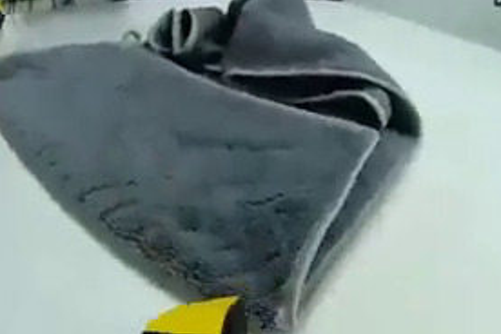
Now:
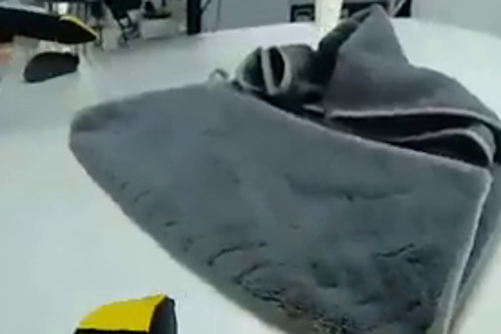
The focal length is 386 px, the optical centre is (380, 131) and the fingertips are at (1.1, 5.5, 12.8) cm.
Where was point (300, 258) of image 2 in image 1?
[168, 202]
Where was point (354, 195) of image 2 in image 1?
[235, 146]
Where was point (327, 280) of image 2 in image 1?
[190, 223]
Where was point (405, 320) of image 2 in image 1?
[262, 271]
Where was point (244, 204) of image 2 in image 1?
[127, 151]
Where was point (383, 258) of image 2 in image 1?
[251, 206]
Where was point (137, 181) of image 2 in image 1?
[33, 127]
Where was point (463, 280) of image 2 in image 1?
[330, 236]
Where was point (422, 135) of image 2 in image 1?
[316, 96]
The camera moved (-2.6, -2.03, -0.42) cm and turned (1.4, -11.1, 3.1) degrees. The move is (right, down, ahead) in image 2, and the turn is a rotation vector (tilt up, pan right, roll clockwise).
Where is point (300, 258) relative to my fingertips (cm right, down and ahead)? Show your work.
In image 1: (168, 202)
Lens distortion: noticeable, but triangulation still works here
Corrected for the turn = (168, 202) rotated by (-1.4, 11.1, -3.1) degrees = (260, 214)
Shift in y = 214 − 258 = -44 px
Pixels from centre = 214 − 131 = 83 px
Depth = (focal length × move down − pixels from centre × move ahead) / shift = (386 × (-2.03) − 83 × (-0.42)) / (-44) = (-783.58 − (-34.86)) / (-44) = -748.72 / (-44) = 17.0 cm
Right of the camera ≈ -3.7 cm
Down from the camera ≈ 5.9 cm
Offset = (right, down, depth) − fingertips = (-3.7, 5.9, 17.0) − (1.1, 5.5, 12.8) = (-4.8, 0.4, 4.2) cm
Would the fingertips close on that exact spot? no
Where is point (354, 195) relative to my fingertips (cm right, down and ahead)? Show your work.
In image 1: (235, 146)
Lens distortion: too large to triangulate
Depth ≈ 22.9 cm
Right of the camera = (x − centre x) × depth / focal length = (354 − 380) × 22.9 / 386 = -1.5 cm
Down from the camera = (y − centre y) × depth / focal length = (195 − 131) × 22.9 / 386 = 3.8 cm
Offset = (right, down, depth) − fingertips = (-1.5, 3.8, 22.9) − (1.1, 5.5, 12.8) = (-2.6, -1.7, 10.1) cm
Would the fingertips close on that exact spot? no
